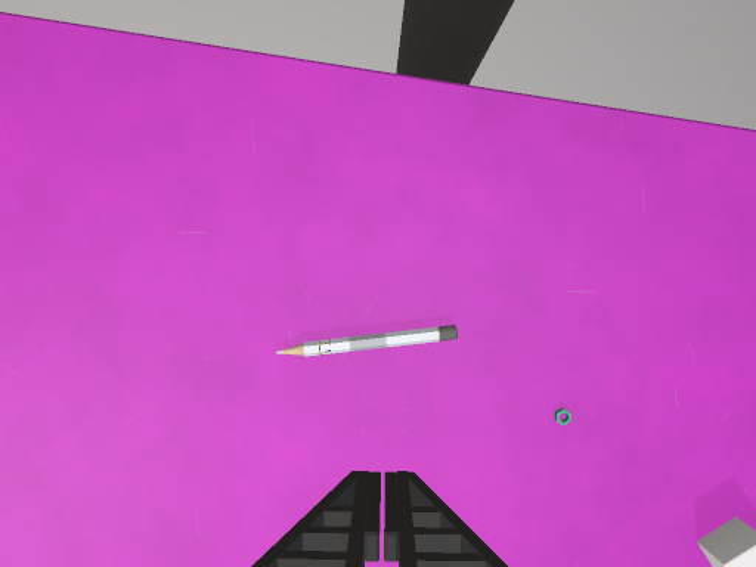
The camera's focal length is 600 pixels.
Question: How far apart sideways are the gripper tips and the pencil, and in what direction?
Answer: 7 millimeters to the left.

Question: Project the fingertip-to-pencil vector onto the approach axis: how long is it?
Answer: About 277 millimeters.

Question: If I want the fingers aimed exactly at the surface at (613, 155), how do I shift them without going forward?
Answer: 156 millimeters to the right and 112 millimeters up.

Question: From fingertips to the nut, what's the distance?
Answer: About 318 millimeters.

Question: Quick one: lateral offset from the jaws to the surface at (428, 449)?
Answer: 30 millimeters to the right.

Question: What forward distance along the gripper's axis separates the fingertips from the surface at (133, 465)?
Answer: About 281 millimeters.

